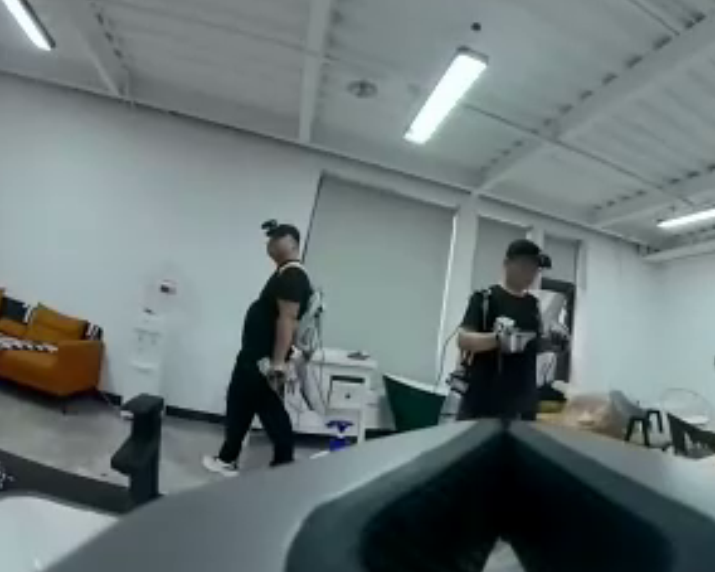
### Give the depth of the spot at (x=300, y=13) relative to the camera. In feet, please.
Roughly 7.2 ft

### which is deeper the spot at (x=625, y=366) or the spot at (x=590, y=419)
The spot at (x=625, y=366)

### Find the depth of the spot at (x=484, y=1). In feet, please.
Roughly 5.5 ft

### Give the depth of the spot at (x=575, y=374) relative to the camera. In feet, please.
Roughly 13.1 ft

### depth from camera for the spot at (x=605, y=419)
In feet, please.
Roughly 8.5 ft

### How far into the scene is the spot at (x=167, y=59), counting from the camera? In feet, please.
Roughly 9.9 ft

